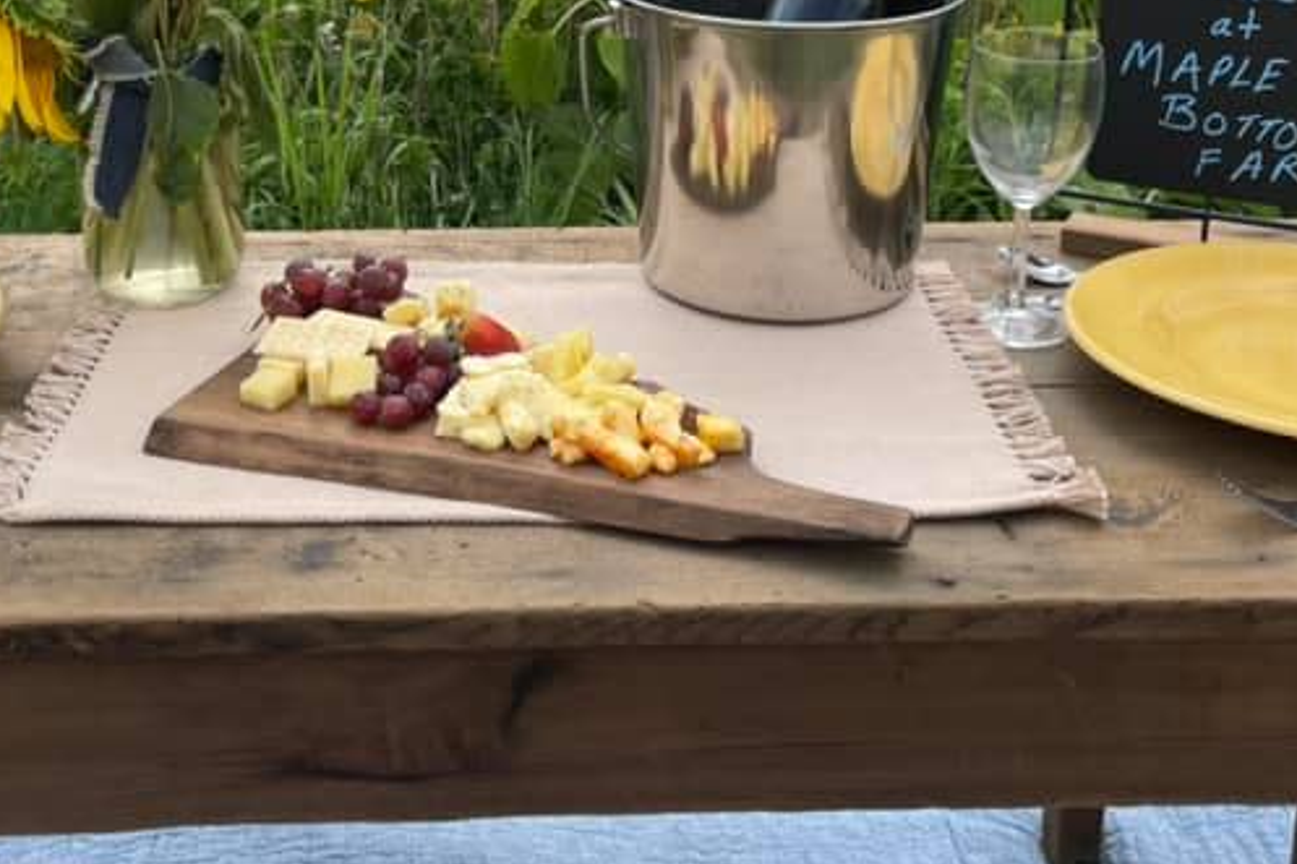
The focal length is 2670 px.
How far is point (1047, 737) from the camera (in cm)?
120.3
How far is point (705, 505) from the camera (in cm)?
119.9
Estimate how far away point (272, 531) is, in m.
1.22
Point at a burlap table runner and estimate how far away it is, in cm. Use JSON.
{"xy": [763, 374], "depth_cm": 135.1}
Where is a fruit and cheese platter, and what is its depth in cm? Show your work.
Pixel: (486, 416)
Edge pixels: (236, 358), (909, 515)
Apparent size = √((909 - 236)² + (515 - 358)²) = 691 px
True size ≈ 33.0 cm
Depth = focal length · true size / apparent size = 2670 · 33.0 / 691 = 127.5 cm
